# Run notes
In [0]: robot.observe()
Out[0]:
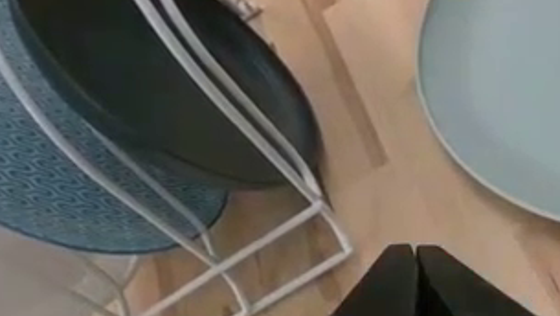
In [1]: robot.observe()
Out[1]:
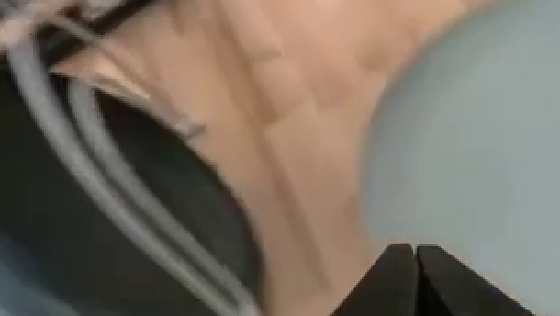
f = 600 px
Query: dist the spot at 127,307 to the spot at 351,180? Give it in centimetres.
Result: The vector from the spot at 127,307 to the spot at 351,180 has a length of 17.0 cm.
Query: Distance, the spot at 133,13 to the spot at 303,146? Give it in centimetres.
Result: Between the spot at 133,13 and the spot at 303,146, the distance is 33.8 cm.
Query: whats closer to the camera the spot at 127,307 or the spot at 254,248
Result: Between the spot at 127,307 and the spot at 254,248, the lens is nearest to the spot at 127,307.
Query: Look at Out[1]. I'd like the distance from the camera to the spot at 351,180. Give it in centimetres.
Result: Along the camera's viewing axis, the spot at 351,180 is 39.6 cm out.
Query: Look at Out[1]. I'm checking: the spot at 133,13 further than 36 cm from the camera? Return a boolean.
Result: True
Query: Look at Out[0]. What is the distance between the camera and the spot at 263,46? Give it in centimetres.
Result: Along the camera's viewing axis, the spot at 263,46 is 43.2 cm out.
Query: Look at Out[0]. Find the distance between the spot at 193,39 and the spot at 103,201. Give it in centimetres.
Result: The straight-line distance between the spot at 193,39 and the spot at 103,201 is 9.8 cm.
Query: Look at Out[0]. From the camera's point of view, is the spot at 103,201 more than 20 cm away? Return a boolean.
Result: True
